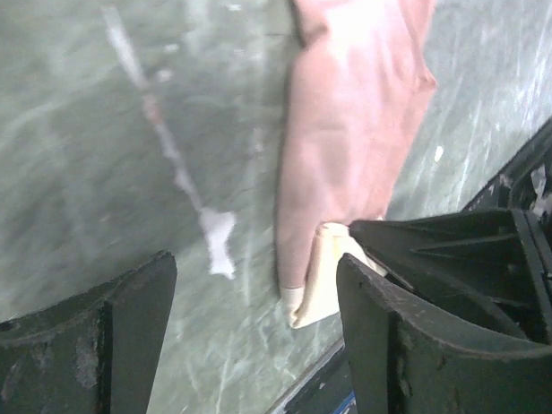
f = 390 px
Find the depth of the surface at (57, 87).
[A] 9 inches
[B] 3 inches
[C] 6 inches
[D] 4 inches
[D] 4 inches

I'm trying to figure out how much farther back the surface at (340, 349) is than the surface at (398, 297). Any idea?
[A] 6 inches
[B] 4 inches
[A] 6 inches

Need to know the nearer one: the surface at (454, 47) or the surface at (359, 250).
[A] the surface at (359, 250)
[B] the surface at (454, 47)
[A] the surface at (359, 250)

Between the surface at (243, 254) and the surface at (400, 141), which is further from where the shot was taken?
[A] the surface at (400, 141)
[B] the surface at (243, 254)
[A] the surface at (400, 141)

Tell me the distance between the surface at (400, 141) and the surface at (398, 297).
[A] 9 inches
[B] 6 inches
[B] 6 inches

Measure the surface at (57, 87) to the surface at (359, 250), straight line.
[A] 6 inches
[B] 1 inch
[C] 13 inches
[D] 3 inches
[A] 6 inches

